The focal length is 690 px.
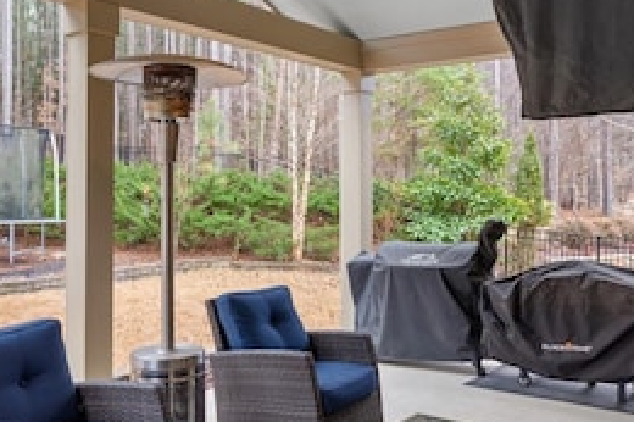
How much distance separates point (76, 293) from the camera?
12.8 ft

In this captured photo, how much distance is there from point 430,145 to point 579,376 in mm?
6673

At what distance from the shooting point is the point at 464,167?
10.7 meters

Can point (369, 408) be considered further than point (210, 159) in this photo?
No

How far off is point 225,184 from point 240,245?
86 centimetres

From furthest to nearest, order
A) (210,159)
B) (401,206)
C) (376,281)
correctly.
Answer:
(401,206)
(210,159)
(376,281)

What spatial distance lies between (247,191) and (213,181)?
0.63 metres

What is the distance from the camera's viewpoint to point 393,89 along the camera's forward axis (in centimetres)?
1147

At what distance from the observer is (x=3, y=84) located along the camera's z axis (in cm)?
594

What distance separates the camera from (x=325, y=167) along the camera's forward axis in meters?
10.7

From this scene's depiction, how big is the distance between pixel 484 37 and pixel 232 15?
85.7 inches

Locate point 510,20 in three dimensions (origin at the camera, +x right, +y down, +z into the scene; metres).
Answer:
(1.09, -1.08, 3.90)

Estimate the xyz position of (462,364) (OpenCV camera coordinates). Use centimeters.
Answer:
(121, 128, 589)

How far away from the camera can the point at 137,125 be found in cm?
752

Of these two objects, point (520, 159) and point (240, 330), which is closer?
point (240, 330)

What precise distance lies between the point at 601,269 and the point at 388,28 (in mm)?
2692

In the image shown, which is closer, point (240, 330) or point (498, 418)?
point (240, 330)

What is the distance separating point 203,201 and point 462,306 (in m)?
4.47

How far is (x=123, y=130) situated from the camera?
7599 mm

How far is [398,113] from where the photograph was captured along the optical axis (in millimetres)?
11448

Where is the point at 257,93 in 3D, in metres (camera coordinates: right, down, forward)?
(-0.90, -1.75, 10.21)

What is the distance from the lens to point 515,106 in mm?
11675

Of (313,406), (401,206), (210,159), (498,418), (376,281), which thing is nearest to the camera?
(313,406)
